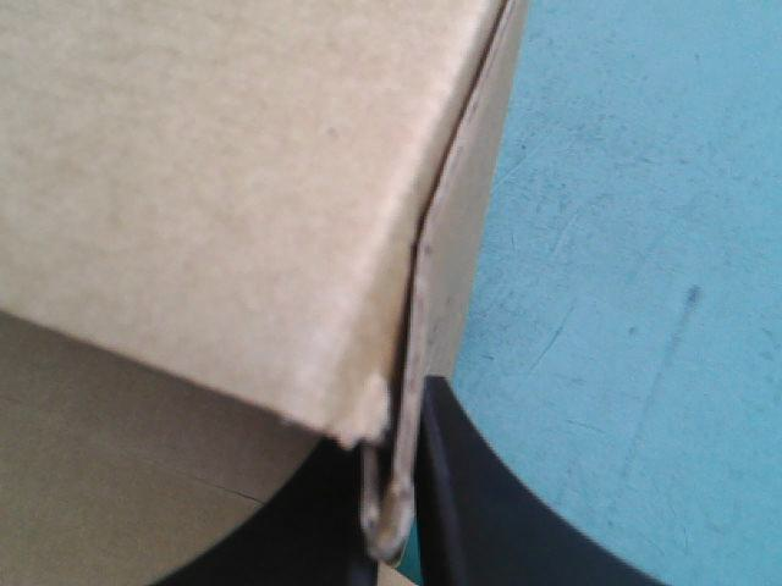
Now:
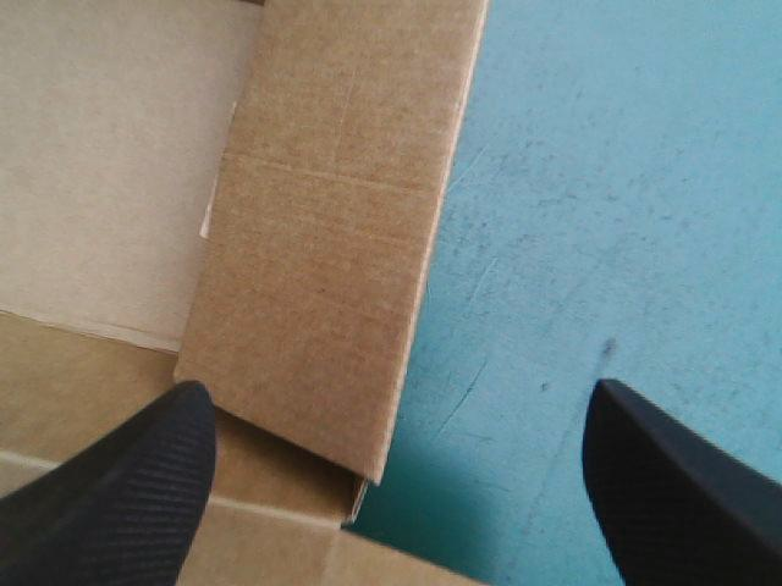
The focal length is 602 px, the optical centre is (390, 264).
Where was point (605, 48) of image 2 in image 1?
[665, 40]
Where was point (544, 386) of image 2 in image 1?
[632, 330]
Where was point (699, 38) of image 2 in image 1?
[750, 31]
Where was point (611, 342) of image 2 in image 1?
[695, 289]
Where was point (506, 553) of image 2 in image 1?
[605, 496]
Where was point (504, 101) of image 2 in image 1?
[576, 84]
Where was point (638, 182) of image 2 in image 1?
[707, 148]
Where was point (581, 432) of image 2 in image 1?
[673, 376]
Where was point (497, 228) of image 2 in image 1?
[577, 188]
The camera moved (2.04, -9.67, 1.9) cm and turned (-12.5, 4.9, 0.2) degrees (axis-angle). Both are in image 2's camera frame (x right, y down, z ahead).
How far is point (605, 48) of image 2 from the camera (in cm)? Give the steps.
Same point in image 1: (665, 40)
Lens distortion: small
Corrected for the turn = (665, 40) rotated by (12.5, -4.9, -0.2) degrees = (631, -114)
Disparity in y = -114 - 48 = -162 px
Pixels from centre = -114 - 264 = -378 px
Depth = (focal length * move down - pixels from centre * move ahead) / disparity = (602 * (-9.67) - (-378) * 1.9) / (-162) = (-5821.34 - (-718.2)) / (-162) = -5103.14 / (-162) = 31.5 cm
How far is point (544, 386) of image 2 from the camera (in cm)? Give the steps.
Same point in image 1: (632, 330)
Lens distortion: small
Corrected for the turn = (632, 330) rotated by (12.5, -4.9, -0.2) degrees = (574, 197)
Disparity in y = 197 - 386 = -189 px
Pixels from centre = 197 - 264 = -67 px
Depth = (focal length * move down - pixels from centre * move ahead) / disparity = (602 * (-9.67) - (-67) * 1.9) / (-189) = (-5821.34 - (-127.3)) / (-189) = -5694.04 / (-189) = 30.1 cm
